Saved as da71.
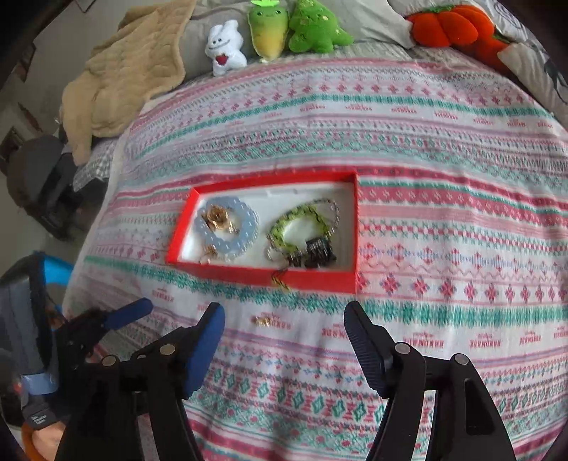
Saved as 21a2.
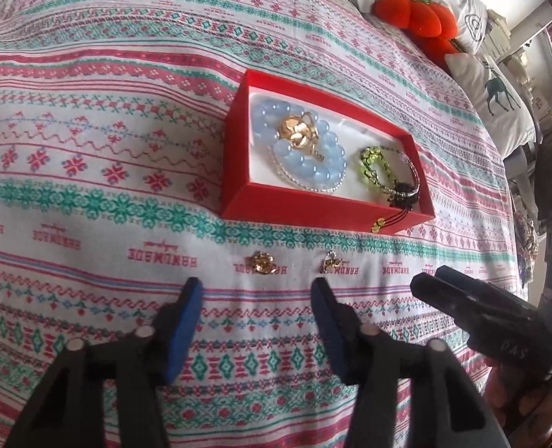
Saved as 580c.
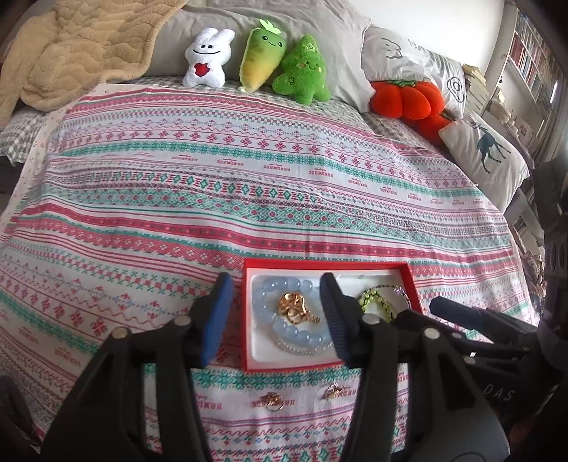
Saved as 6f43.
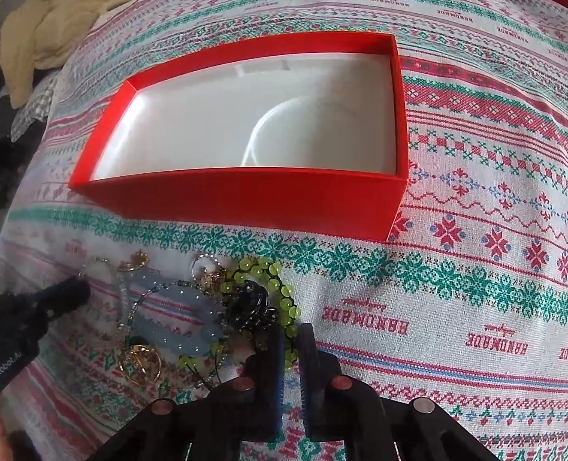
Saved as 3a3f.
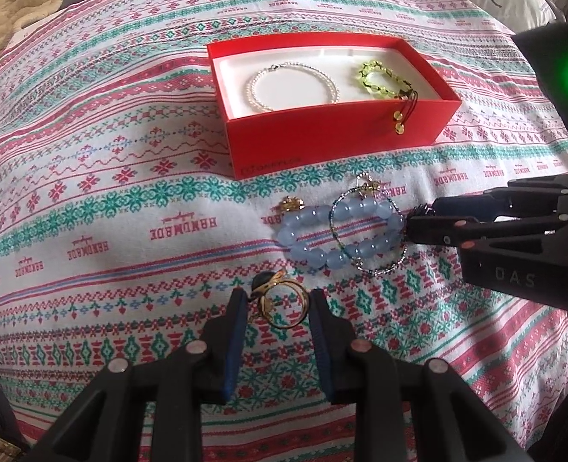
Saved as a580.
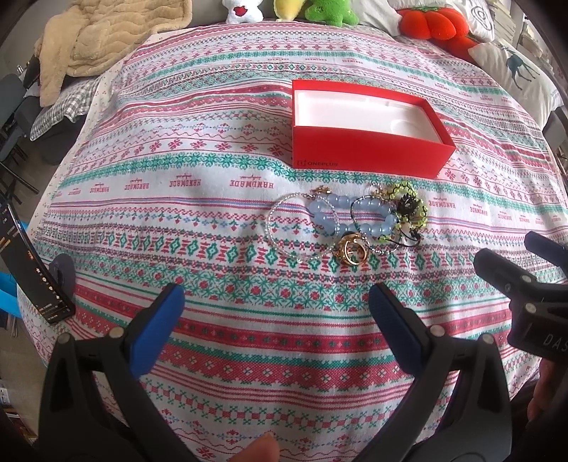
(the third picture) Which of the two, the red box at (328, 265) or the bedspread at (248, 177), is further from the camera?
The bedspread
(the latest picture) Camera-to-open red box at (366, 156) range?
20.1 centimeters
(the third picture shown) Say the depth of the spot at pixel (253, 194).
27.7 centimeters
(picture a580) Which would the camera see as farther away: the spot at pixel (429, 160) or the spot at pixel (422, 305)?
The spot at pixel (429, 160)
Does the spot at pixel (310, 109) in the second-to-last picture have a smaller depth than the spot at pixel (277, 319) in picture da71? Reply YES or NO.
YES
